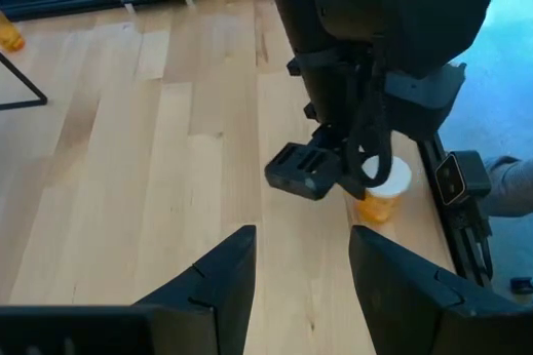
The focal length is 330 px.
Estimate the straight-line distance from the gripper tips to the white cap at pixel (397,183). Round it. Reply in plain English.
Distance from the claw tips to the white cap at pixel (397,183) is estimated at 23 centimetres.
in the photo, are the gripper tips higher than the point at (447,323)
Yes.
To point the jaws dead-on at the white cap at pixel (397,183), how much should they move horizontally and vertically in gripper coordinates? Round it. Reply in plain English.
The sideways and vertical offset from the gripper's axis to the white cap at pixel (397,183) is 11 centimetres right and 5 centimetres down.
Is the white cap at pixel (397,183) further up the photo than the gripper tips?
Yes.
